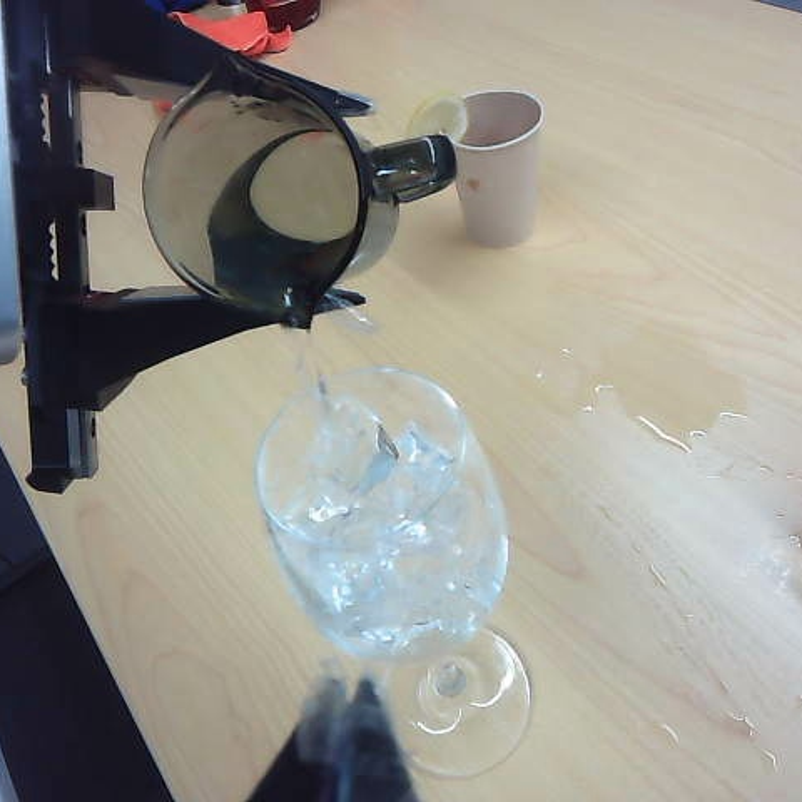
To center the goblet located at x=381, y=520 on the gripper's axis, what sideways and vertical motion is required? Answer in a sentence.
Move the gripper 0.3 in to the left and 3.1 in down.
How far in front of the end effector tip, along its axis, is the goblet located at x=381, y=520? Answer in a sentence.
Depth-wise, along the approach, the goblet located at x=381, y=520 lies in front of the fingers by 4.9 in.
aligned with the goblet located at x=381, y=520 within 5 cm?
no
